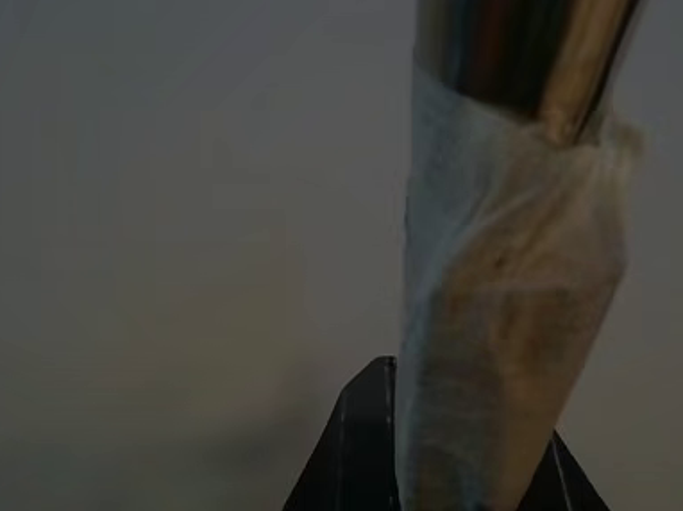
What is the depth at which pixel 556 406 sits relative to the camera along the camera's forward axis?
6.1 cm

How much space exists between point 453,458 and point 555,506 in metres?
0.015

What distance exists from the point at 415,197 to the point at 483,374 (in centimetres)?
1.6

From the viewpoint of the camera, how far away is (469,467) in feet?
0.199

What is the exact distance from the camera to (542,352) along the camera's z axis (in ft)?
0.188

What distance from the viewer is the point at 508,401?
5.8 centimetres

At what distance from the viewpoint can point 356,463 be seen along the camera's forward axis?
73mm

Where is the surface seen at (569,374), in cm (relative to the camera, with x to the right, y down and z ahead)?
(1.9, 1.0, 6.0)

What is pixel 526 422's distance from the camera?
6.0 centimetres

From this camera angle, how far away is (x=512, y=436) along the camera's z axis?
0.197ft

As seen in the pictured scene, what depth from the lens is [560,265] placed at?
5.6 centimetres

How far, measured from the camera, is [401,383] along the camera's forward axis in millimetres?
63

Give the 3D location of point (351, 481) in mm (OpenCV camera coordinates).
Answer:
(1, 23, 71)

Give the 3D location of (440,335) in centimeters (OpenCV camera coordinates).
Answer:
(0.8, 0.6, 5.7)
